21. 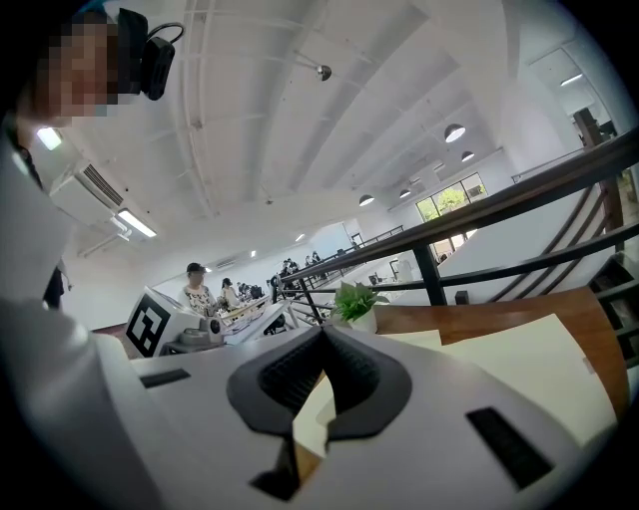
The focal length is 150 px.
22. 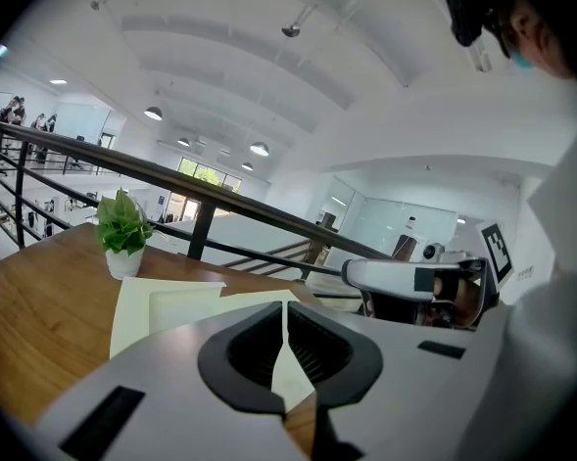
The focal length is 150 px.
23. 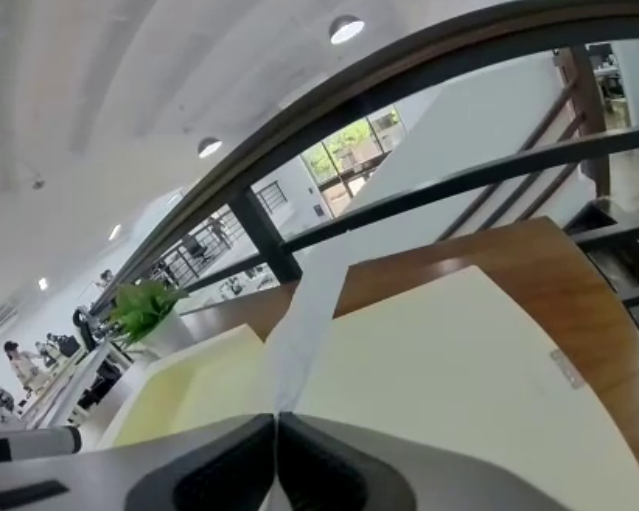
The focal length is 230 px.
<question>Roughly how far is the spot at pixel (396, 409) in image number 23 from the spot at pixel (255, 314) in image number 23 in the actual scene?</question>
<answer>Close to 0.33 metres.</answer>
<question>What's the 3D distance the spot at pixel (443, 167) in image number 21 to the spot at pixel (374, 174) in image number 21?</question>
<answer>Somewhere around 2.43 metres.</answer>
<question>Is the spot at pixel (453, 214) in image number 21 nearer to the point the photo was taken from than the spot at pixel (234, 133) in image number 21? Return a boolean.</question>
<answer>True</answer>
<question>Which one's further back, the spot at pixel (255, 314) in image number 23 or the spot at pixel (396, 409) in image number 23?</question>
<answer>It would be the spot at pixel (255, 314) in image number 23.</answer>
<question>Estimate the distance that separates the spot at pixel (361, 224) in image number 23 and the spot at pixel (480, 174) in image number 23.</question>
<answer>About 0.23 metres.</answer>
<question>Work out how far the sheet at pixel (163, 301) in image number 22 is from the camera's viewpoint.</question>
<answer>Maybe 0.25 metres.</answer>
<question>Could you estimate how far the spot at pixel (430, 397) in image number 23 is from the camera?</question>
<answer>It's roughly 0.16 metres from the lens.</answer>
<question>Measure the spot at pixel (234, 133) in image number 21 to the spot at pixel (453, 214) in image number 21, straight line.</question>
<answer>It comes to 3.20 metres.</answer>
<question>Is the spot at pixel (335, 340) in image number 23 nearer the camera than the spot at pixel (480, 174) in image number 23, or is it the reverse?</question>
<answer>That's the spot at pixel (335, 340) in image number 23.</answer>
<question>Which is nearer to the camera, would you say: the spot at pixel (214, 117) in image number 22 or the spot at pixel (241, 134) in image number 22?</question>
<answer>The spot at pixel (214, 117) in image number 22, I think.</answer>
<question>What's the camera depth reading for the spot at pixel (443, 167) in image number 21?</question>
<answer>The spot at pixel (443, 167) in image number 21 sits about 3.86 metres away.</answer>
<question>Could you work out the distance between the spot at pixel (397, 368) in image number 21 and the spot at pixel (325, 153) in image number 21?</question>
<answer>Around 4.20 metres, point to point.</answer>
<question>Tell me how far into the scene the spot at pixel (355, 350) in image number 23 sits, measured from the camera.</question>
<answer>0.24 metres.</answer>
